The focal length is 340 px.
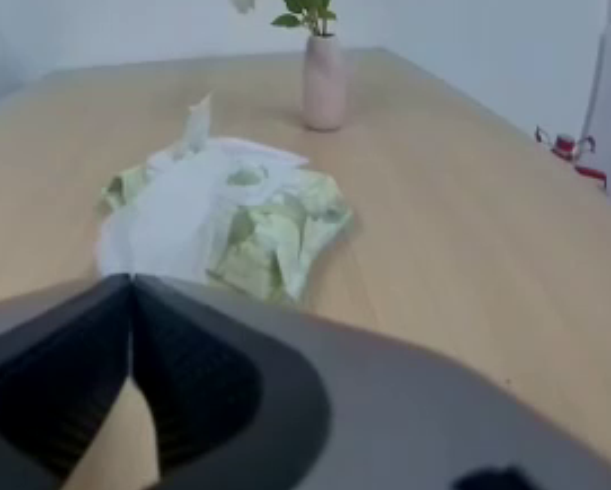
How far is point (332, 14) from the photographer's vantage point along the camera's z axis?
0.336 metres

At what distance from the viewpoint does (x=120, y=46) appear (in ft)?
2.440

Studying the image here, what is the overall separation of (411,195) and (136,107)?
45.4cm

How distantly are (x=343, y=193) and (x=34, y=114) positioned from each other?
0.568m

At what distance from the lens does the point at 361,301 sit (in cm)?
26.5

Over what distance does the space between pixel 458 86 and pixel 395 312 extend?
975mm

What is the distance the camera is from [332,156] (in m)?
0.413

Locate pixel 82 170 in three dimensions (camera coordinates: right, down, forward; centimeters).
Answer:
(-26.0, -7.6, 34.4)

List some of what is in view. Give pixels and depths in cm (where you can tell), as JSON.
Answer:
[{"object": "wipe", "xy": [161, 229]}, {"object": "pack", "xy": [273, 215], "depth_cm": 22.7}]

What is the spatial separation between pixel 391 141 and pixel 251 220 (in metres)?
0.293

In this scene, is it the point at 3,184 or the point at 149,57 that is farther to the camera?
the point at 149,57

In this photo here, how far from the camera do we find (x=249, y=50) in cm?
82.6

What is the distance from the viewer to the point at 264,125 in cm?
47.0

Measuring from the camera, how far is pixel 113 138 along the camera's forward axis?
0.414 m

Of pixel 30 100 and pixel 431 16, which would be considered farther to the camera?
pixel 431 16

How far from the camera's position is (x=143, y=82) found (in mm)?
620

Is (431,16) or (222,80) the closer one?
(222,80)

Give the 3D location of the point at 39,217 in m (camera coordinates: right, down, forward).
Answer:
(-0.255, -0.009, 0.274)
